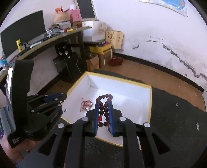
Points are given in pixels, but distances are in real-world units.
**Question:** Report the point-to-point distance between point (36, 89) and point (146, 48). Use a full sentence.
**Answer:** Point (146, 48) lies at a distance from point (36, 89) of about 1.991 m.

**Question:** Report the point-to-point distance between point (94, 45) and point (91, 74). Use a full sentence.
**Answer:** Point (91, 74) lies at a distance from point (94, 45) of about 0.815 m.

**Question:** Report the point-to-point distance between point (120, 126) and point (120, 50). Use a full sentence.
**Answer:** Point (120, 50) lies at a distance from point (120, 126) of about 1.672 m.

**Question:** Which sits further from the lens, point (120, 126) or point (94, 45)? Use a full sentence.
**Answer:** Out of point (94, 45) and point (120, 126), the one further from the camera is point (94, 45).

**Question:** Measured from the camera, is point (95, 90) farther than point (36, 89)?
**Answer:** Nope.

